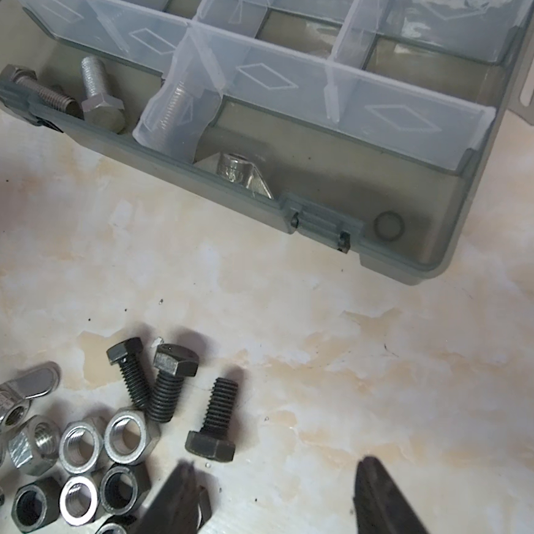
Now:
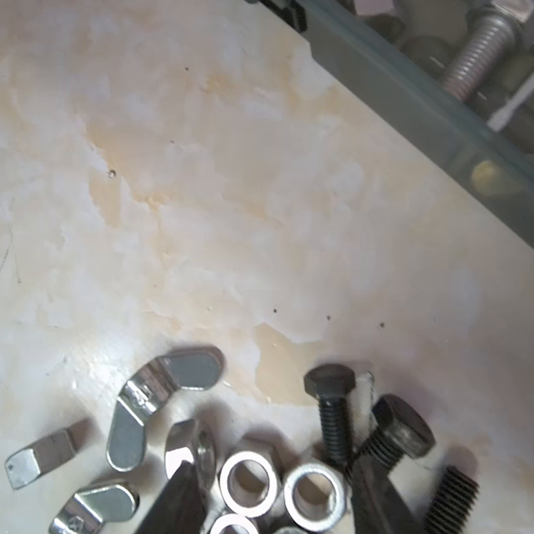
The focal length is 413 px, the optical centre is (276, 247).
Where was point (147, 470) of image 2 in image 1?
[15, 475]
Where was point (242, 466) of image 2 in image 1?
[78, 439]
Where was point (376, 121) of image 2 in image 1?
[133, 170]
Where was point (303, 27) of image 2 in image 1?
[62, 131]
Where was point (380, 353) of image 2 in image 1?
[164, 321]
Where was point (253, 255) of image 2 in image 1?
[68, 286]
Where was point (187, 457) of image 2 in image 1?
[29, 446]
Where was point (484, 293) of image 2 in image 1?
[222, 253]
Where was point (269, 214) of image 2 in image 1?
[74, 255]
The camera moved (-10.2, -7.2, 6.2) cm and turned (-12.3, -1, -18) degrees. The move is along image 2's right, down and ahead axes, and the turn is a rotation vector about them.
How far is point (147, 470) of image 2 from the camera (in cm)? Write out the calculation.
In image 1: (15, 475)
Lens distortion: small, but non-square pixels can throw off triangulation
Estimated depth: about 18.0 cm
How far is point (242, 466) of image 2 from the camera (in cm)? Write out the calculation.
In image 1: (78, 439)
Lens distortion: small, but non-square pixels can throw off triangulation
Estimated depth: about 16.7 cm
